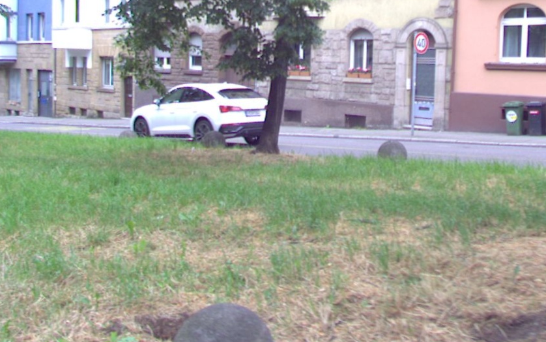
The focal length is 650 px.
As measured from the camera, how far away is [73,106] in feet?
121

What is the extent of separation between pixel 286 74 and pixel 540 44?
11503 mm

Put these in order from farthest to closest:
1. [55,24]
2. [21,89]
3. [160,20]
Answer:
[21,89] > [55,24] > [160,20]

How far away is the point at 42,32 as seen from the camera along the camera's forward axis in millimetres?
39026

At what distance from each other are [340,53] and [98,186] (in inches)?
628

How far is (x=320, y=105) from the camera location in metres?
23.4

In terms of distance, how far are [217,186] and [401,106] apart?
48.1 feet

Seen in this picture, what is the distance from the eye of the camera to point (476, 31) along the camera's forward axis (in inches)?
739

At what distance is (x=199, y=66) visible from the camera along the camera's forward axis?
1140 inches

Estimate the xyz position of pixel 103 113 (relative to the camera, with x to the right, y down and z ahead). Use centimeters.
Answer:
(-882, -296, 3460)

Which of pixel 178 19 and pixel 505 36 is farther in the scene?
pixel 505 36

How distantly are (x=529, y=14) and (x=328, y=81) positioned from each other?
24.3ft

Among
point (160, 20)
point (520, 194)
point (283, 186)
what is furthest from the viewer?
point (160, 20)

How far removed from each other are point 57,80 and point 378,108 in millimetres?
23322

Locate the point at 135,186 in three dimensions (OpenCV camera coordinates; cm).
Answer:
(-150, 16, 734)

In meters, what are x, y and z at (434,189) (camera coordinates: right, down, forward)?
(1.65, 0.18, 6.59)

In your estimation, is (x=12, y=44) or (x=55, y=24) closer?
(x=55, y=24)

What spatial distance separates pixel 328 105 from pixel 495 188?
16966mm

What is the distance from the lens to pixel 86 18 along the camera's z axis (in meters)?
34.9

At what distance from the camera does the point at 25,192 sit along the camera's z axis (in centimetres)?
746

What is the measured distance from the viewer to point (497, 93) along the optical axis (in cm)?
1840

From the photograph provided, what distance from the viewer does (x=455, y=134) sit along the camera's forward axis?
18.5 metres

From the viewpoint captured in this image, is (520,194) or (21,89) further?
(21,89)
